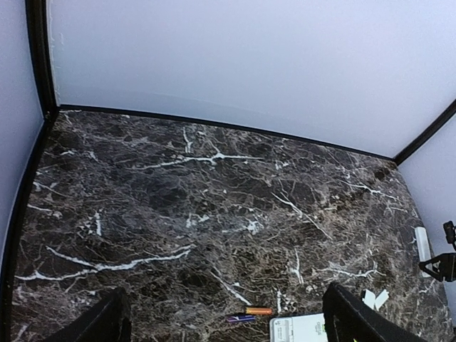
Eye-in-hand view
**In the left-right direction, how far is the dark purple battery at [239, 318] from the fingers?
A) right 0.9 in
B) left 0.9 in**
A) right 0.9 in

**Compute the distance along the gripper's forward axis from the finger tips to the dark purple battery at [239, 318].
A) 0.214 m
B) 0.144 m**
B) 0.144 m

